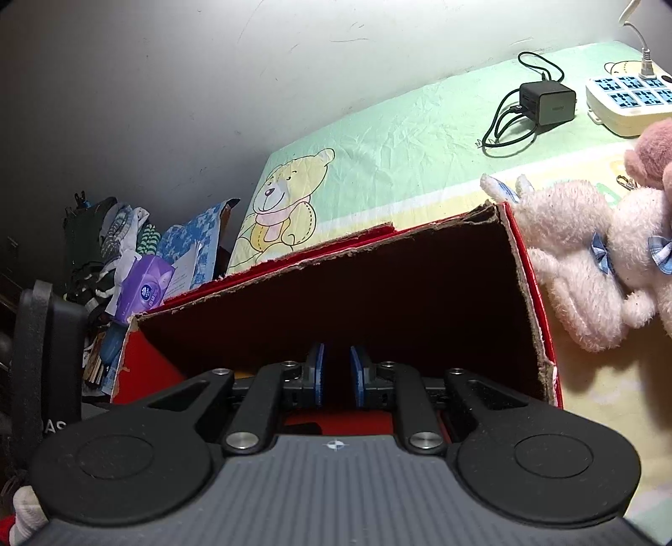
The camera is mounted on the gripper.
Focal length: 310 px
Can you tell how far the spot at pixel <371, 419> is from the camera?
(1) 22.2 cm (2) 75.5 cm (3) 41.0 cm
1
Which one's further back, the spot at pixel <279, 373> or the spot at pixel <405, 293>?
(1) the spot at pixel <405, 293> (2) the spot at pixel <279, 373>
1
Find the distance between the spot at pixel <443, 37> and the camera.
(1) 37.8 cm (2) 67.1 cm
1
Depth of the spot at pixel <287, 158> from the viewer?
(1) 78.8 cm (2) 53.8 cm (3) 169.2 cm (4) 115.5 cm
2
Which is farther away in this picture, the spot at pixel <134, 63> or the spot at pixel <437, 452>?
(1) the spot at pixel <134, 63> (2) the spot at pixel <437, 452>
1
